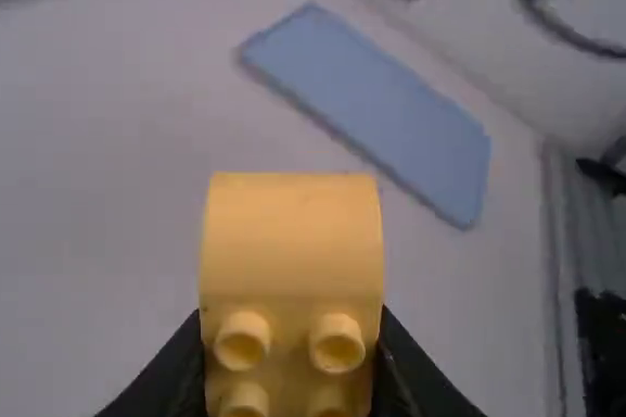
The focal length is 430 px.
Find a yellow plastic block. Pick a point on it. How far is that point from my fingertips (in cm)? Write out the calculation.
Where the fingertips would meet: pixel (290, 328), depth ≈ 9.5 cm
Yellow plastic block: pixel (292, 235), depth ≈ 7.4 cm
Forward = object depth - fingertip depth = 7.4 - 9.5 = -2.1 cm
Right of the fingertips ≈ 0.0 cm
Down from the fingertips ≈ -2.4 cm
Distance = √(forward² + right² + down²) = √((-2.1)² + 0.0² + (-2.4)²) = 3.2 cm
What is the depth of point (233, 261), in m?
0.072
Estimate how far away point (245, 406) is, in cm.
7.3
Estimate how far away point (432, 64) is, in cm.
84.1
